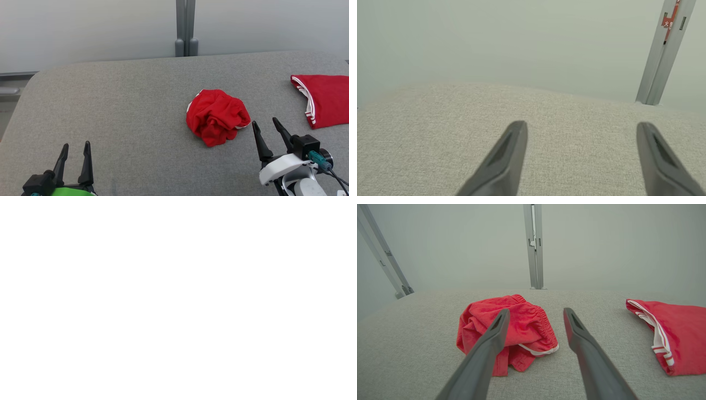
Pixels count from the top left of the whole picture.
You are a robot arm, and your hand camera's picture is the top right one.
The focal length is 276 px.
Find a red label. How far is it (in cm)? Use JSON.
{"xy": [667, 21], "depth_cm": 72.5}
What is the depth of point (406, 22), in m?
0.736
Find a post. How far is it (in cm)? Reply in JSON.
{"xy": [661, 68], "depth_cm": 78.9}
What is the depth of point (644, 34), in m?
0.743
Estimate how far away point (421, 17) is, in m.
0.730
